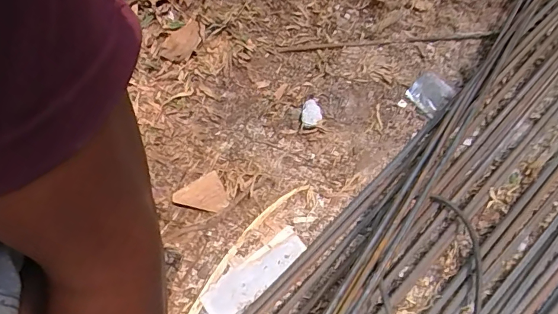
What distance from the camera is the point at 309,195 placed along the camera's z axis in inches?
23.36

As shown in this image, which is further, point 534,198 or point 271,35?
point 271,35

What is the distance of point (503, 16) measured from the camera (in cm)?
79.1

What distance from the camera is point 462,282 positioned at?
531 millimetres

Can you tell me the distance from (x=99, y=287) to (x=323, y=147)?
1.500ft

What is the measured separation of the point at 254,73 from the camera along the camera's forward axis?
679mm

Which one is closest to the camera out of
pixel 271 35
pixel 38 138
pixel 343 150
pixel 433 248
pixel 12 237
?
pixel 38 138

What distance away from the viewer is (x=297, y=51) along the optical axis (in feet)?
2.314

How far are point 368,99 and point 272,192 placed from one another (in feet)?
0.732

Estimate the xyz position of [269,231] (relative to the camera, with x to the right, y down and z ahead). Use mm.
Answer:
(-13, 103, 569)

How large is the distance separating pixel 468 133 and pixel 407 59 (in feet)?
0.564

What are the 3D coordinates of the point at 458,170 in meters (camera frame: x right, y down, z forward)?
(0.264, 0.020, 0.605)

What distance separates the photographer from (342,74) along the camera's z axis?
27.12 inches

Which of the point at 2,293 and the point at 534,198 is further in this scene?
the point at 534,198

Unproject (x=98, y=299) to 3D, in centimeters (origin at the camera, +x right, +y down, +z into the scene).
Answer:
(-9.0, 7.1, 20.7)

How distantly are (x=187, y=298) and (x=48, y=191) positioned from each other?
0.402 meters

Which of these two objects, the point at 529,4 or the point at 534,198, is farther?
the point at 529,4

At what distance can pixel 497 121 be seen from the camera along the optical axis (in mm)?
652

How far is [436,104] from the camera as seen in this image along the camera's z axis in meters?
0.670

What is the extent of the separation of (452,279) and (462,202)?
114 millimetres

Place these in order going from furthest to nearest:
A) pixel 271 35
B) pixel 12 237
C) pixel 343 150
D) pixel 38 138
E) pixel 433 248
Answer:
pixel 271 35 > pixel 343 150 > pixel 433 248 > pixel 12 237 > pixel 38 138

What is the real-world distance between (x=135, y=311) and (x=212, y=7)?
0.598 meters

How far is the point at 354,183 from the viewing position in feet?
1.953
